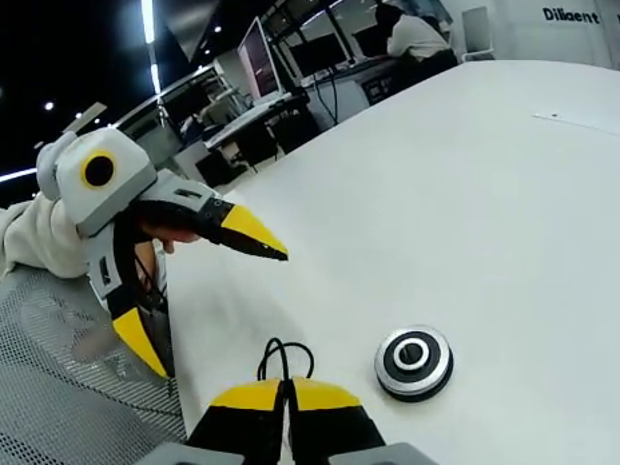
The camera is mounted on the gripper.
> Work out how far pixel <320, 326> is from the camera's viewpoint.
20.2 cm, roughly.
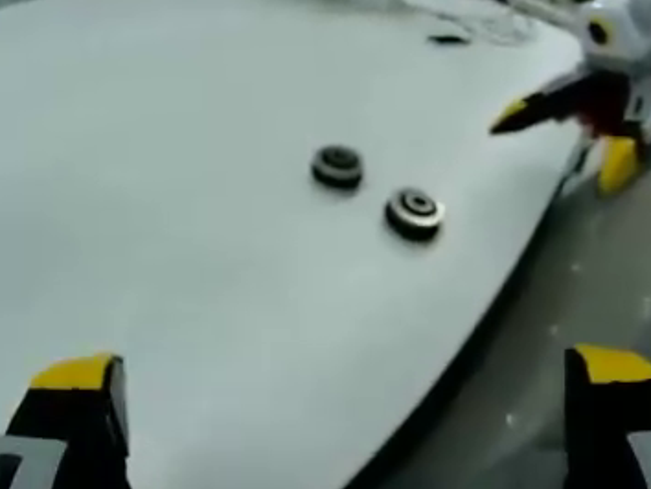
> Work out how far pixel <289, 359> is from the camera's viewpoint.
20.5 cm, roughly.
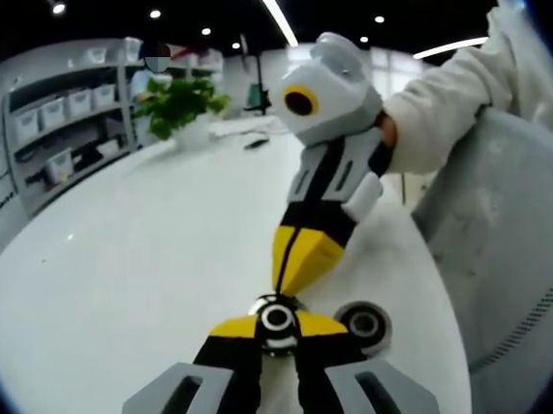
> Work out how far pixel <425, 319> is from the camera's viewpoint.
11.4 cm, roughly.
